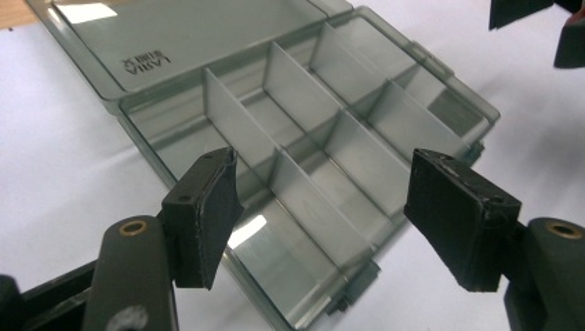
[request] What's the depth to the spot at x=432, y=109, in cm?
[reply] About 22.9cm.
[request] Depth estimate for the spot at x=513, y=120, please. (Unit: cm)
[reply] Estimated at 27.0cm.
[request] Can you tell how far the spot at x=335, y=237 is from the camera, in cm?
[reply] I'd say 14.9cm.
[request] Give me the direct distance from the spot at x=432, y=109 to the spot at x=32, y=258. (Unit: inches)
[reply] roughly 10.2in
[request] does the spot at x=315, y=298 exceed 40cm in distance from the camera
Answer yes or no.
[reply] no
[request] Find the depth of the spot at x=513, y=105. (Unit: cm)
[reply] Roughly 28.2cm.
